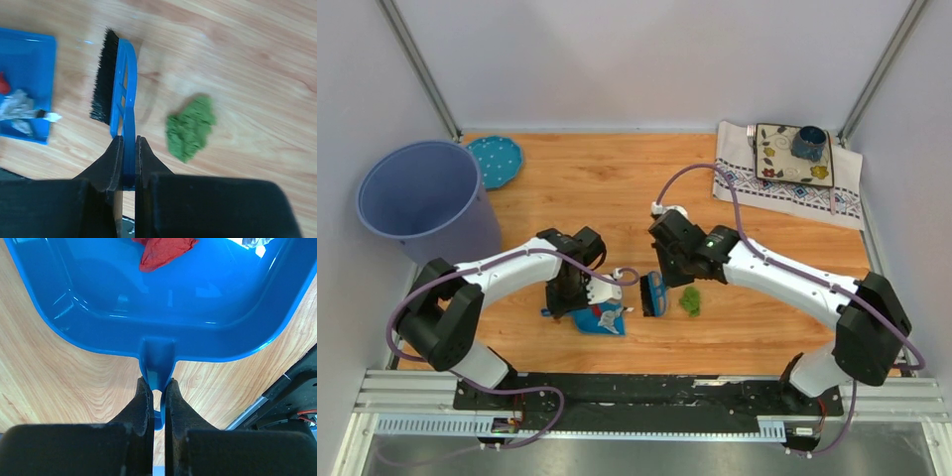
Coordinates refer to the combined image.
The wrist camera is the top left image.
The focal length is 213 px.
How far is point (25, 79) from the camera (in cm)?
25.0
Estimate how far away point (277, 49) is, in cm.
20.1
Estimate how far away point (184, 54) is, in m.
0.215
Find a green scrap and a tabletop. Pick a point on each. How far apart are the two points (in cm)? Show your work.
Green scrap: at (191, 128), depth ~ 22.8 cm
Tabletop: at (257, 64), depth ~ 20.8 cm
Gap in the image plane ~ 8.8 cm
Depth gap = 22.8 - 20.8 = 2.0 cm
Total distance = sqrt(gap in the image plane**2 + depth gap**2) = sqrt(8.8**2 + 2.0**2) = 9.0 cm
